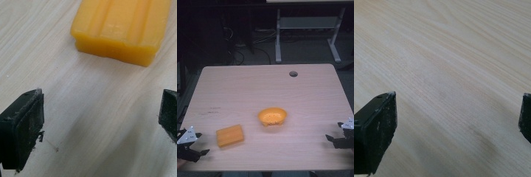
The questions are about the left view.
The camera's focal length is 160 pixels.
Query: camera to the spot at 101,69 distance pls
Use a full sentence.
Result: The spot at 101,69 lies at roughly 14.5 centimetres from the camera.
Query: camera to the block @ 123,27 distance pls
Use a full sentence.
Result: The block @ 123,27 lies at roughly 12.1 centimetres from the camera.
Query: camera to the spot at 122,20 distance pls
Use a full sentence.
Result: The spot at 122,20 lies at roughly 12.3 centimetres from the camera.
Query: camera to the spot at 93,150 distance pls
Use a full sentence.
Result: The spot at 93,150 lies at roughly 12.4 centimetres from the camera.
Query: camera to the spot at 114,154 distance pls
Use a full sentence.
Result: The spot at 114,154 lies at roughly 12.1 centimetres from the camera.
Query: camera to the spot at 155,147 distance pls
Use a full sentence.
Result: The spot at 155,147 lies at roughly 11.9 centimetres from the camera.
